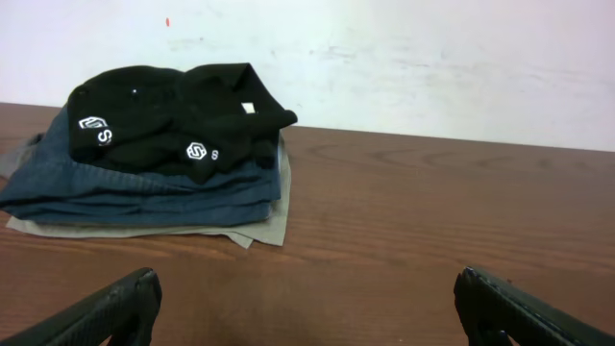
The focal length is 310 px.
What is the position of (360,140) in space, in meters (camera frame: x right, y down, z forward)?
(0.096, -0.062, 0.587)

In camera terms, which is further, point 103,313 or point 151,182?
point 151,182

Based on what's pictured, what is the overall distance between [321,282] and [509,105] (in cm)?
54.3

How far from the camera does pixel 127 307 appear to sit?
78mm

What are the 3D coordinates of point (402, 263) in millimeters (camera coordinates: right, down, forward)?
(99, 97, 335)

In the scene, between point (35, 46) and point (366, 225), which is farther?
point (35, 46)

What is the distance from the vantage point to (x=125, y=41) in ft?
1.710

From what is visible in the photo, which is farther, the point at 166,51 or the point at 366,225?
the point at 166,51

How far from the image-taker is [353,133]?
614 mm

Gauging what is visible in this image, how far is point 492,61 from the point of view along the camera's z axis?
0.563 m

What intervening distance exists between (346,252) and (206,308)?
15.2cm

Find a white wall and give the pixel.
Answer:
(385, 58)

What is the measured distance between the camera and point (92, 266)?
289 mm

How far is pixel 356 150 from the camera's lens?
550 mm

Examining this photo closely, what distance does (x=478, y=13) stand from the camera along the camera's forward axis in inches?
20.59

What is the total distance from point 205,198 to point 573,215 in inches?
19.94

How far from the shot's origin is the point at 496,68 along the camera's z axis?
0.570 meters
